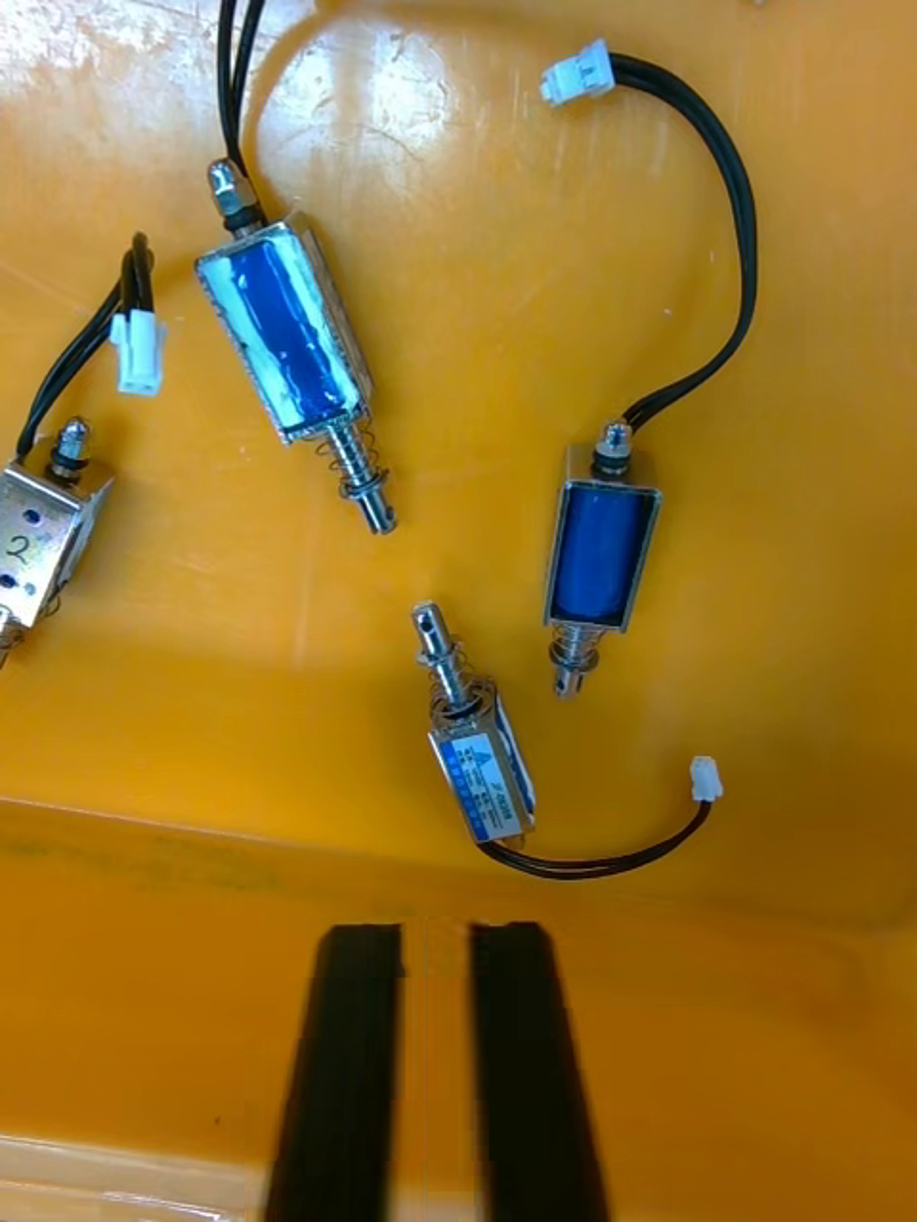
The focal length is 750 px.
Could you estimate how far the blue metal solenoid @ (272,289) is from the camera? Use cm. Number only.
10.7
